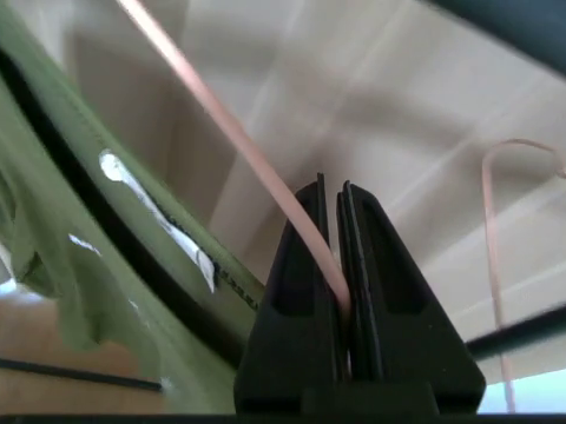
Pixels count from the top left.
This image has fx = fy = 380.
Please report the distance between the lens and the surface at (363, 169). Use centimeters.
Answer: 54 centimeters from the camera.
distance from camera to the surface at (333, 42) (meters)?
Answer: Looks like 0.38 meters.
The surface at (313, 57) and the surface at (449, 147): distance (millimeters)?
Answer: Roughly 222 millimeters in a straight line.
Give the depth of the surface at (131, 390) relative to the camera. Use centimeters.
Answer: Estimated at 95 centimeters.
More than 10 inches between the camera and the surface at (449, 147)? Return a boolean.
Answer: true
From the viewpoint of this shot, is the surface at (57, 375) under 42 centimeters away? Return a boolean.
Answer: false
